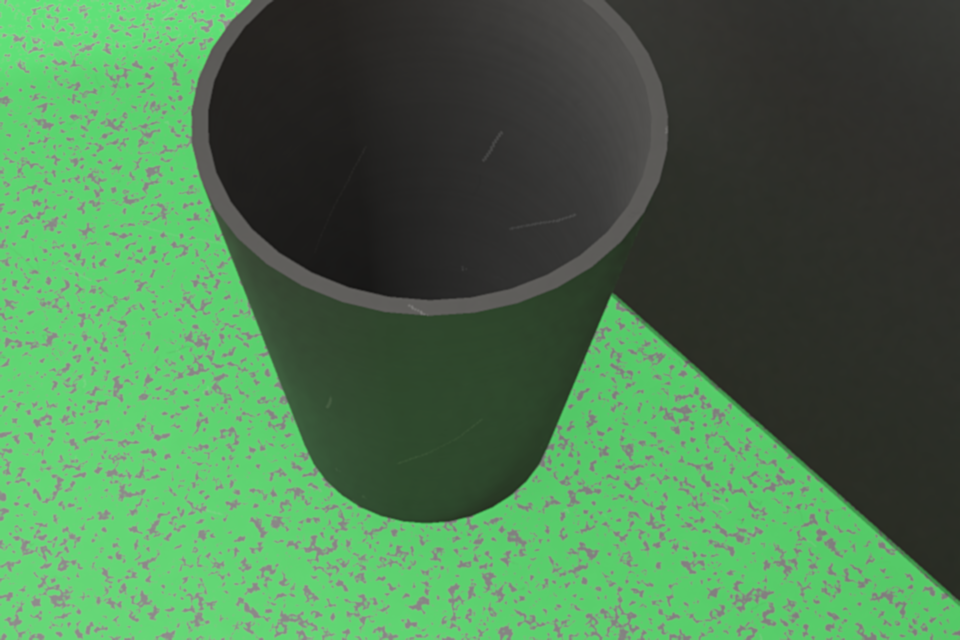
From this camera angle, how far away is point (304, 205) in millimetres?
367

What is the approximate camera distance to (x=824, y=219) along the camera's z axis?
1.717ft

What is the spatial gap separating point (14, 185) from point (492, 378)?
17.4cm

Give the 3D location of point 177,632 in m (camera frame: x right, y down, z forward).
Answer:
(-0.066, 0.068, 0.371)

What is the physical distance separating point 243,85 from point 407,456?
0.082 meters

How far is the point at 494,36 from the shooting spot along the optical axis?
1.132ft

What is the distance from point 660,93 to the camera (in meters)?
0.314

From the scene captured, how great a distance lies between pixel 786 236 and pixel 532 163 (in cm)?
19.9

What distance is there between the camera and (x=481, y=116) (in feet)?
1.192

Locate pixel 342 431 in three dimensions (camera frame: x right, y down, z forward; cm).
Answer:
(-2.8, 2.3, 34.7)

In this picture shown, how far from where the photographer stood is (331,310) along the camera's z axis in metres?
0.293

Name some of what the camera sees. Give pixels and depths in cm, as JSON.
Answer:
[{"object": "cup", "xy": [428, 208], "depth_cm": 38.8}]

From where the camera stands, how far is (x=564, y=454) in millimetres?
398

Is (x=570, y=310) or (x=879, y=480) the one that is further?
(x=879, y=480)

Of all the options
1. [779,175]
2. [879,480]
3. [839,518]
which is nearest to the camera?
[839,518]

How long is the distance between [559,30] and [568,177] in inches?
1.40

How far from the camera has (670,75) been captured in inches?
21.32

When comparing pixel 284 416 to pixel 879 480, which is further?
pixel 879 480
